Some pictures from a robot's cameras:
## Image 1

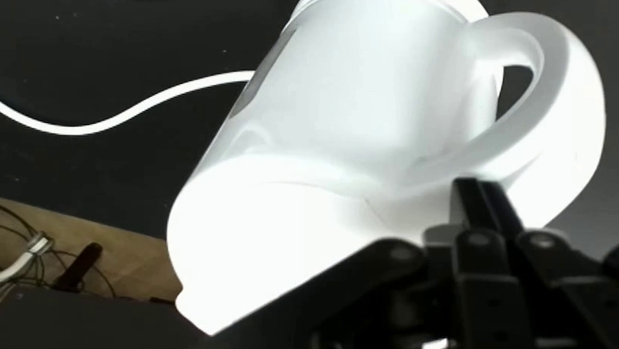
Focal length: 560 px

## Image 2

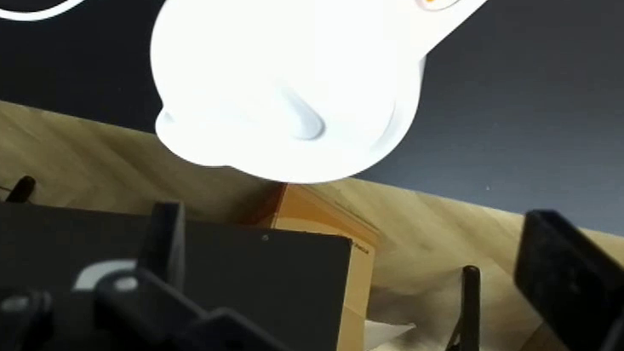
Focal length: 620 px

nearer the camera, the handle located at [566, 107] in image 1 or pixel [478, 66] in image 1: handle located at [566, 107] in image 1
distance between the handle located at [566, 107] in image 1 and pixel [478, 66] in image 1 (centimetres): 9
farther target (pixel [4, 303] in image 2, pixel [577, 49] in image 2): pixel [577, 49] in image 2
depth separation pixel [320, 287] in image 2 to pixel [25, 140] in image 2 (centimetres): 101
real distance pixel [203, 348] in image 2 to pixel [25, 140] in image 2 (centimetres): 195
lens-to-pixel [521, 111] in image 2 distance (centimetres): 49
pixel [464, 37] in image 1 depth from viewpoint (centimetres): 26
